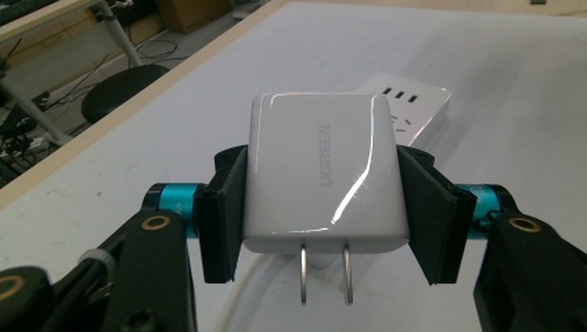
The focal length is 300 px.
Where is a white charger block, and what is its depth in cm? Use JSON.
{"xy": [324, 205], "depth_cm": 9.0}
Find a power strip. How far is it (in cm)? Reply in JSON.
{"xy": [418, 100], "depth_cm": 29.4}
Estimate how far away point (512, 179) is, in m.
0.251
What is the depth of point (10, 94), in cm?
130.4
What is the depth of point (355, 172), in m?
0.095
